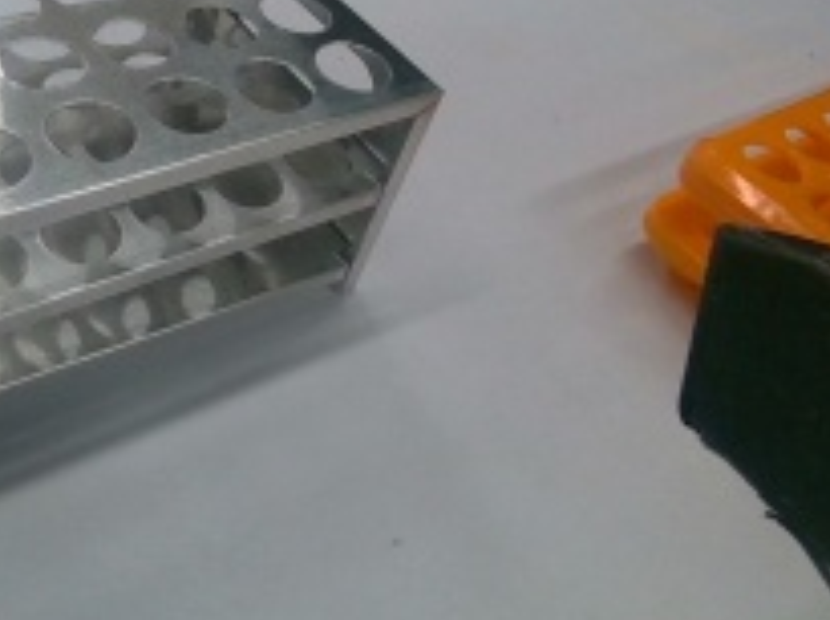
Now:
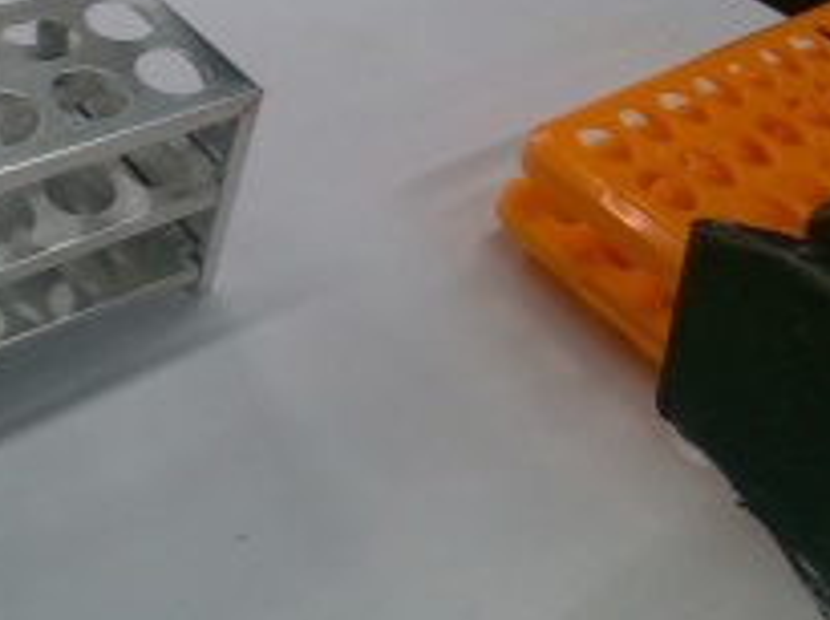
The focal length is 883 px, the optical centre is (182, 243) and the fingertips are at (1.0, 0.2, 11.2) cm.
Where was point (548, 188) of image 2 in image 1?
[708, 203]
